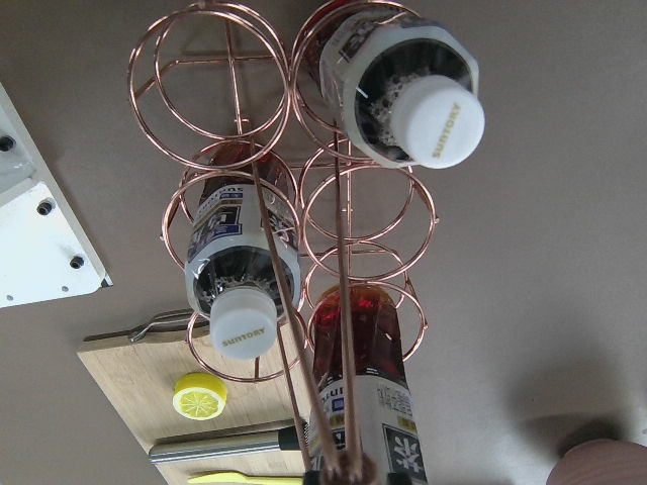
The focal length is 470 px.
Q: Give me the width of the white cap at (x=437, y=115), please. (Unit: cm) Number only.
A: 3.6
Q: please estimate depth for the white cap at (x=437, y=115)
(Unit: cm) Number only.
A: 17.5
